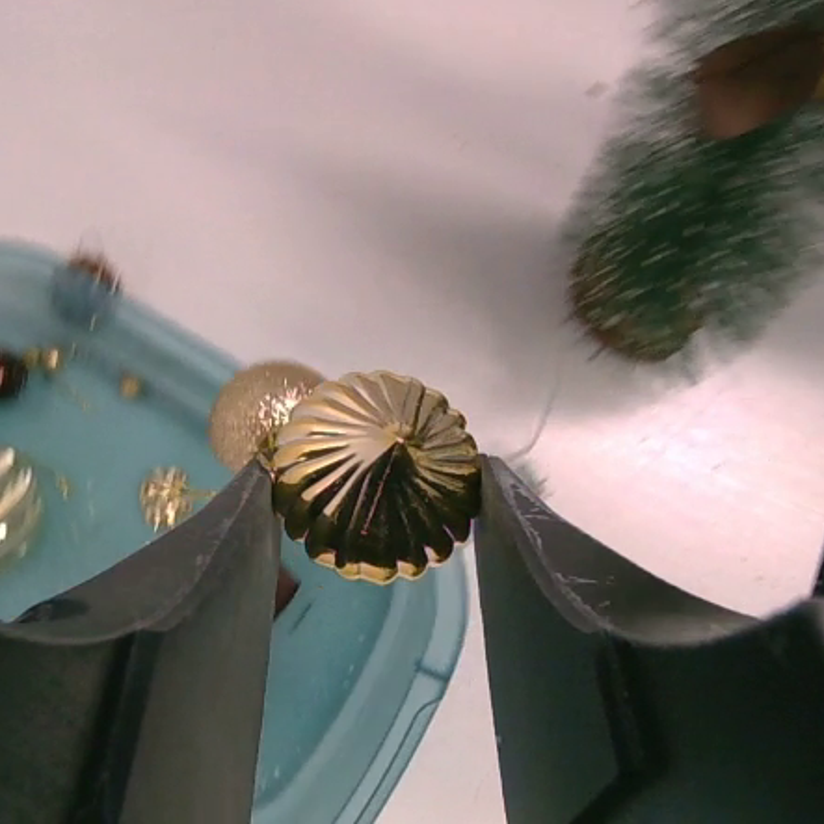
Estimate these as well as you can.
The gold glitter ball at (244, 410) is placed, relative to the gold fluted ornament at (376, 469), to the left in this shot.
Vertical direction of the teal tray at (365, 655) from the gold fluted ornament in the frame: down
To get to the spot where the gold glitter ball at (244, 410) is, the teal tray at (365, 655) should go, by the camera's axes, 6.9cm left, 14.4cm up and 0.8cm back.
